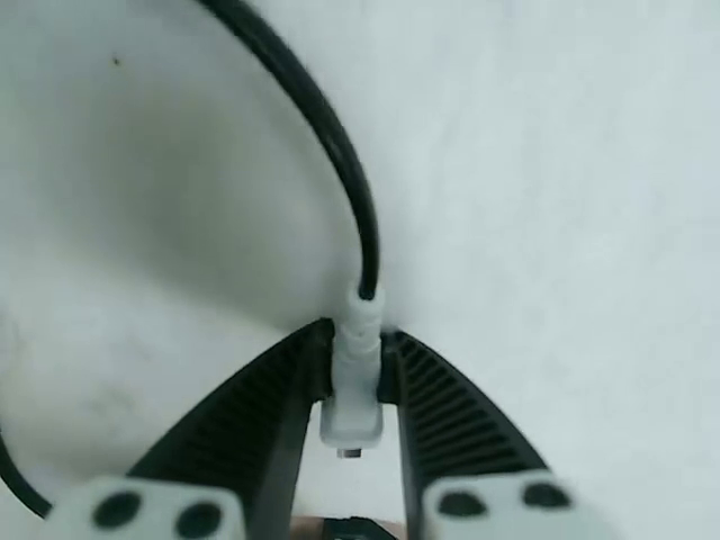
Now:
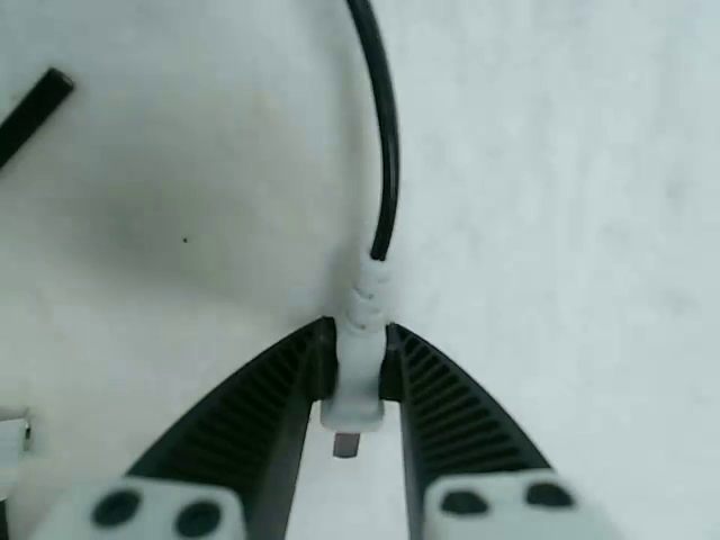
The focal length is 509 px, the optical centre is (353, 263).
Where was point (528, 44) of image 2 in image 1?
out of view
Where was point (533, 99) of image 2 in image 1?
out of view
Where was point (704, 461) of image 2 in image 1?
out of view
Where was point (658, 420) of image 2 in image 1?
out of view
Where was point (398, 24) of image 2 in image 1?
out of view
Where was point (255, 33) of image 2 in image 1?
out of view
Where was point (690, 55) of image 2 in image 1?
out of view
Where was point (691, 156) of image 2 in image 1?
out of view
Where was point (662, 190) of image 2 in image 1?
out of view
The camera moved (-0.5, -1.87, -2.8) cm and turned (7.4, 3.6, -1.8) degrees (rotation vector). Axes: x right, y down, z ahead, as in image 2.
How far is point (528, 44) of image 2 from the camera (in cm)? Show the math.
Same point in image 1: out of view, so can't triangulate
Depth by eye ~ 9.7 cm
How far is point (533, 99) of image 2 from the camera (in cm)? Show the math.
Same point in image 1: out of view, so can't triangulate
Depth by eye ~ 10.2 cm
